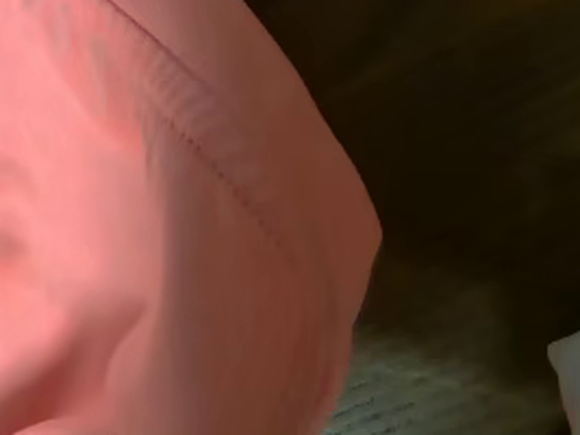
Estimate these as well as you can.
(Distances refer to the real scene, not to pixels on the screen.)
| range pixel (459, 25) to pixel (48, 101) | 7.9 cm |
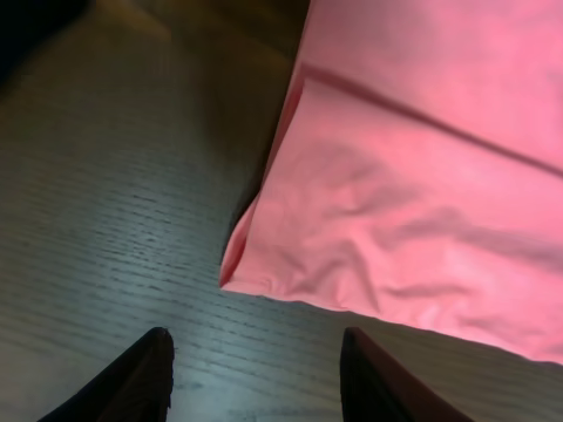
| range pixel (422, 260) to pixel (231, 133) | 12.3 cm |
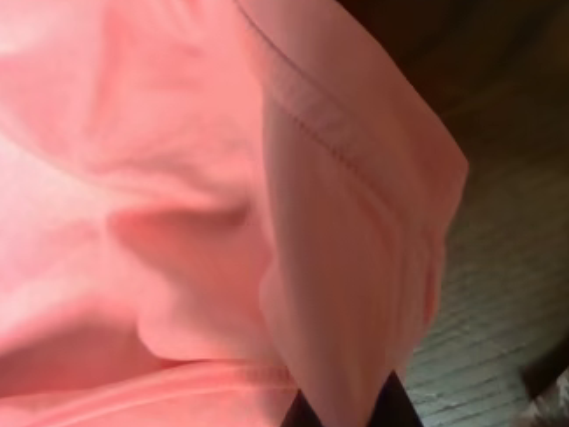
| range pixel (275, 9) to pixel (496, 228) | 9.6 cm |
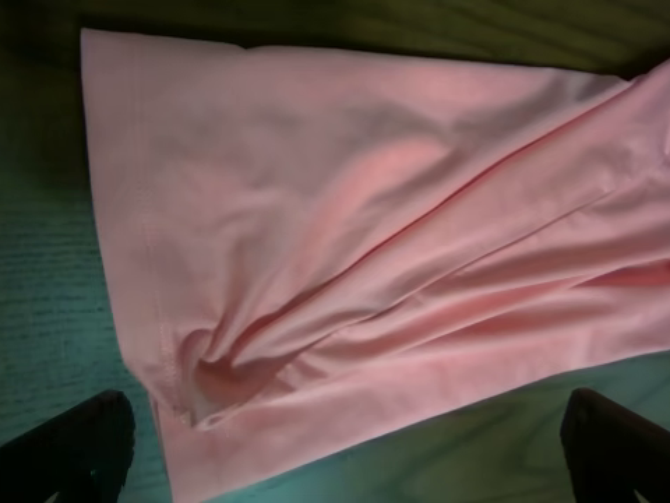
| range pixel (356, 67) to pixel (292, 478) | 20.6 cm |
